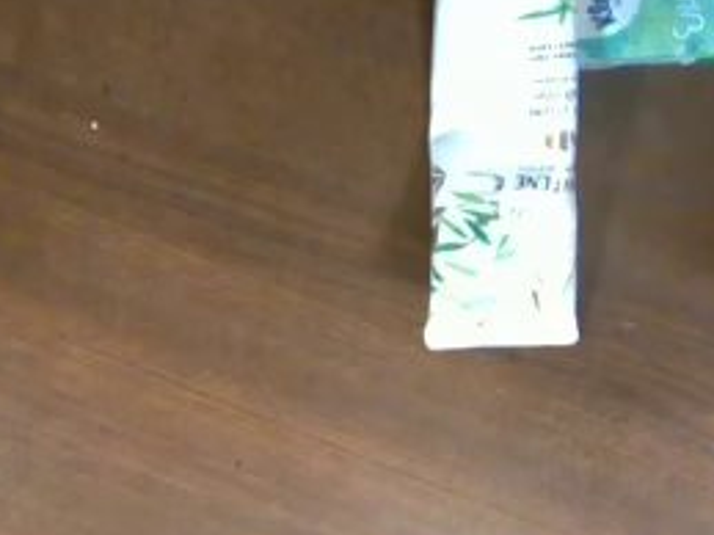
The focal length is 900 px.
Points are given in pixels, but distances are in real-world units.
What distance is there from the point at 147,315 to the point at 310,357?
0.071 meters

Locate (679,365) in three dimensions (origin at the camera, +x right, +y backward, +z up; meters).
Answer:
(0.134, -0.410, -0.042)

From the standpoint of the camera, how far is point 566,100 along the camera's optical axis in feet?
1.161

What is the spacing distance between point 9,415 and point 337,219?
162 millimetres

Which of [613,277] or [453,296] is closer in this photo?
[453,296]

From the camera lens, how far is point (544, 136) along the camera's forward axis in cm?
35.4

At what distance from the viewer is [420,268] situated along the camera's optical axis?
38.9cm

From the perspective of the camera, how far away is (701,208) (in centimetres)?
41.0

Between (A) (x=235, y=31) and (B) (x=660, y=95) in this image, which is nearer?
(A) (x=235, y=31)

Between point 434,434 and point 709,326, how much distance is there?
12.6 cm

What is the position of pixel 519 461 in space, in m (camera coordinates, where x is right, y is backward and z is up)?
(0.067, -0.399, -0.083)

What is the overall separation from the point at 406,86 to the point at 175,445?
0.179m

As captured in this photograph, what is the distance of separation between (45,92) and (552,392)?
0.817 ft

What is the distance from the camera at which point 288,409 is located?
0.381m

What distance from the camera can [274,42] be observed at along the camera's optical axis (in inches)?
14.79

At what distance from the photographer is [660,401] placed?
40.9 centimetres

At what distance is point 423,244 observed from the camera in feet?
1.275

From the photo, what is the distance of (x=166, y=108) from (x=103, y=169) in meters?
0.037

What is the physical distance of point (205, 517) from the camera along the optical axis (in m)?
0.376

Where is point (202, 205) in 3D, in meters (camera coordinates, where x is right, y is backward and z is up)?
(-0.065, -0.372, 0.026)

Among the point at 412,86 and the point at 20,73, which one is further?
the point at 412,86
